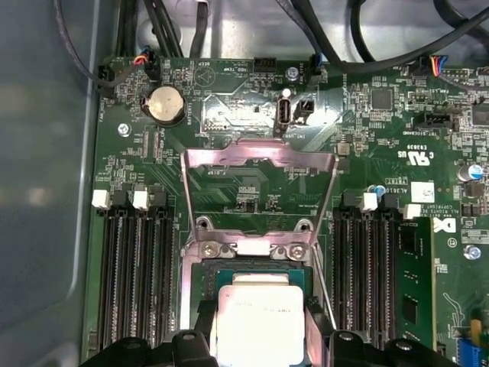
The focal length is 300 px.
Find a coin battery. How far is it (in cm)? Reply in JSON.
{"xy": [166, 104], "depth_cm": 16.7}
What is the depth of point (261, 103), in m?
0.173
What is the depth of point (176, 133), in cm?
17.2
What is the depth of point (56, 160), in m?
0.141
